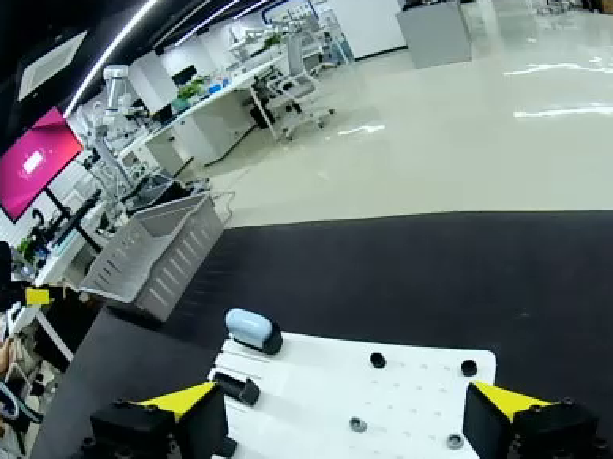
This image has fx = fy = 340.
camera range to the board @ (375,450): 0.21 metres
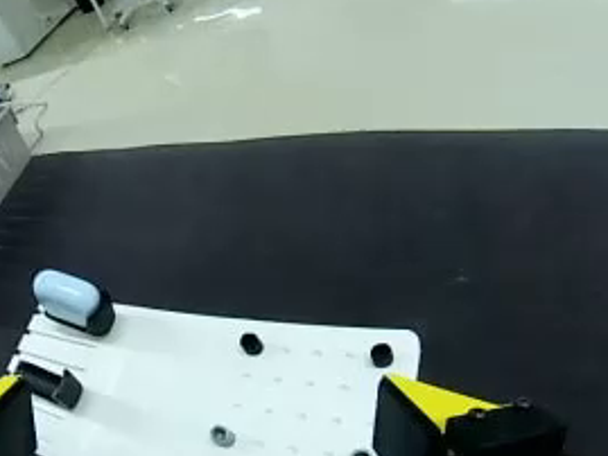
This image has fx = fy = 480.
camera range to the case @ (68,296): 0.29 metres
